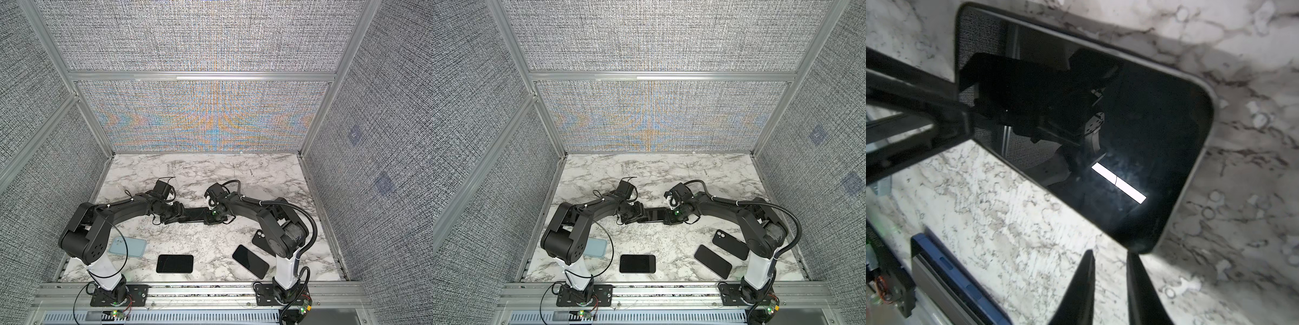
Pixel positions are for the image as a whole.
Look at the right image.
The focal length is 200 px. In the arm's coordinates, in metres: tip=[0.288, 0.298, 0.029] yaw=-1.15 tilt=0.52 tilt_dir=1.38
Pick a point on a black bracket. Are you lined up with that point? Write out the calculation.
Black bracket: at (894, 273)
Where the gripper would land: (1119, 246)
Gap right in the image: about -0.324 m
Gap up in the image: about -0.131 m
Image right, in the arm's axes = (cos(yaw), sin(yaw)) = (cos(-1.15), sin(-1.15)) = (0.408, -0.913)
Image up, in the arm's axes = (-sin(yaw), cos(yaw)) = (0.913, 0.408)
Move = gap right * image right + gap up * image up = -0.324 * (0.408, -0.913) + (-0.131) * (0.913, 0.408) = (-0.252, 0.242) m
Target = tip + move = (0.288, 0.298) + (-0.252, 0.242) = (0.036, 0.540) m
Length of the move = sqrt((-0.252)^2 + 0.242^2) = 0.349 m
Lined up (within 0.02 m)? 0.349 >= 0.02, so no
